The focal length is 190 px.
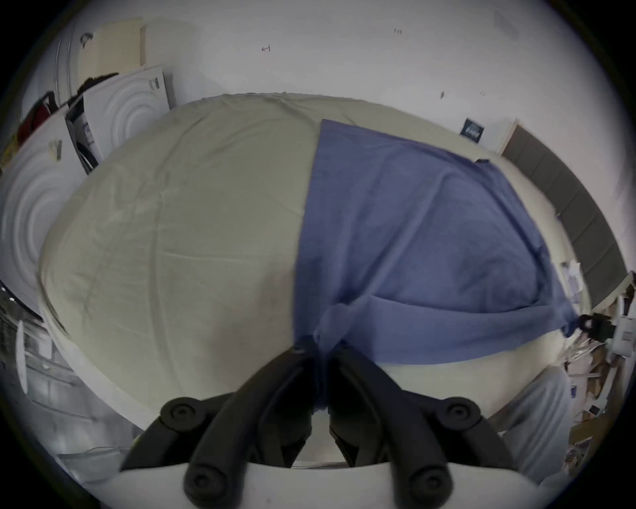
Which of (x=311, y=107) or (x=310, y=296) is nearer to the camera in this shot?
(x=310, y=296)

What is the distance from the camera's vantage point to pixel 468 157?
0.435 m

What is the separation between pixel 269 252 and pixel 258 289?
0.037 m

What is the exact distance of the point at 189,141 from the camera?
297mm

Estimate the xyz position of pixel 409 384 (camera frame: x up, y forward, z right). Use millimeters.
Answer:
(-119, 134, 84)

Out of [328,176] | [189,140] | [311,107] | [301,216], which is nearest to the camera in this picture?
[301,216]

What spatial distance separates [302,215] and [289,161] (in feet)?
0.376

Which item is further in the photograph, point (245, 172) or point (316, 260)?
point (245, 172)

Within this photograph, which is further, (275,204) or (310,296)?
(275,204)

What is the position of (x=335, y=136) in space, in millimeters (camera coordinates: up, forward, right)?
(232, 319, 34)

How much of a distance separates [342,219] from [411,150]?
0.262 metres

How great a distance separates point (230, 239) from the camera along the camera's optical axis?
0.176 metres

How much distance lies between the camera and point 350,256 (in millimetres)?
179

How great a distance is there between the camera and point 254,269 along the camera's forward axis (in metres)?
0.166

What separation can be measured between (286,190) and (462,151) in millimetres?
643

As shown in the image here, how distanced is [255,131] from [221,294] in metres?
0.333

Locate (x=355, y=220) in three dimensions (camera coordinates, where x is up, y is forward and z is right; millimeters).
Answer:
(37, 198, 40)

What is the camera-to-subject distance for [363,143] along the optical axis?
0.311 m

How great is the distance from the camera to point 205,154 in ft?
0.861

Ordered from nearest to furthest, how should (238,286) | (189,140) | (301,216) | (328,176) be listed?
1. (238,286)
2. (301,216)
3. (328,176)
4. (189,140)

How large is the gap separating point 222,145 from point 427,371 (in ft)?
1.452

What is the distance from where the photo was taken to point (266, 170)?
238mm

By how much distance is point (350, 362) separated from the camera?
7.6 centimetres
